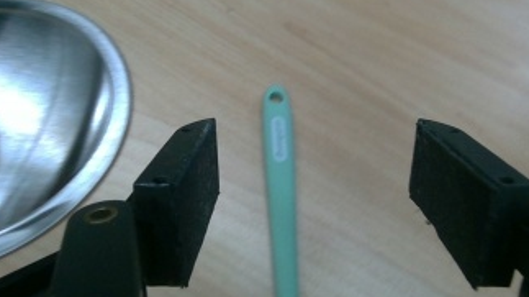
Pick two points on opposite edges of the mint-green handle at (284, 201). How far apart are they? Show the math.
Physical size ~ 1.3 cm
Opposite edges: (267, 202), (295, 201)
Apparent size = sqrt((295 - 267)**2 + (202 - 201)**2) = 28 px
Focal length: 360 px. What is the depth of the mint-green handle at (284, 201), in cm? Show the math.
Distance from the camera = focal length * physical size / apparent size = 360 * 1.3 / 28 = 16.7 cm
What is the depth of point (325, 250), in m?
0.17
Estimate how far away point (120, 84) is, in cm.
18.5
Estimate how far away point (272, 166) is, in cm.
17.5
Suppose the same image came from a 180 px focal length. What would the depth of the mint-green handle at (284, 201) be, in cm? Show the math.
Distance from the camera = focal length * physical size / apparent size = 180 * 1.3 / 28 = 8.4 cm
